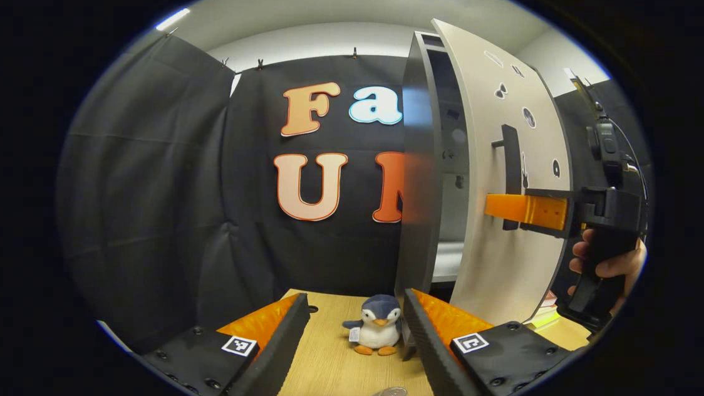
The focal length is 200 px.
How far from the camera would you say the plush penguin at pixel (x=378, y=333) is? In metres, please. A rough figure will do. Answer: 0.41
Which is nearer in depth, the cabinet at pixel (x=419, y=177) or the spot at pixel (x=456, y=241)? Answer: cabinet at pixel (x=419, y=177)
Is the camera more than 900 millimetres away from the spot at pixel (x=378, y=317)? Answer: No
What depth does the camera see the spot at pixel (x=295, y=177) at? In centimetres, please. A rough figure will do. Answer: 84
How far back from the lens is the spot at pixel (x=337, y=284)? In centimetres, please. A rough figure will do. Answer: 83
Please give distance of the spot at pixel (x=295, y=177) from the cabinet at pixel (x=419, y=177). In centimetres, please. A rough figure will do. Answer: 58
